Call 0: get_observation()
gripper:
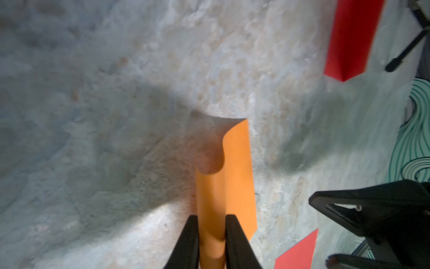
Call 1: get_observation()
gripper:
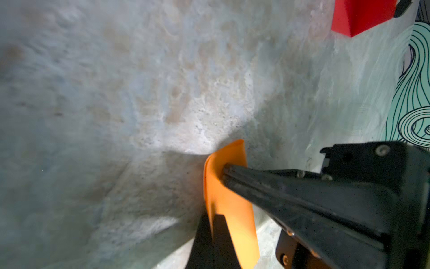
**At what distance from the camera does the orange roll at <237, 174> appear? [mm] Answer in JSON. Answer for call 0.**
{"value_mm": 131}

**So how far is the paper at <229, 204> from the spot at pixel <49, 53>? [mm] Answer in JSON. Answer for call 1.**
{"value_mm": 111}

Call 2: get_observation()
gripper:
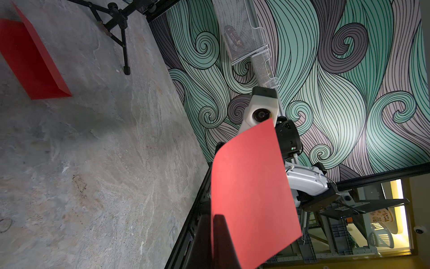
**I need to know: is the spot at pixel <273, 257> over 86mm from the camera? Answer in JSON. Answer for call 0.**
{"value": true}

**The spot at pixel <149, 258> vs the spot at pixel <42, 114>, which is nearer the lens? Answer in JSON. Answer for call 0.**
{"value": "spot at pixel <42, 114>"}

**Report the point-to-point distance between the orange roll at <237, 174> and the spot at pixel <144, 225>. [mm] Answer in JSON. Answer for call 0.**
{"value_mm": 78}

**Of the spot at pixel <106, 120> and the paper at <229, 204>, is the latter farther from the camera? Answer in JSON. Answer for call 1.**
{"value": true}

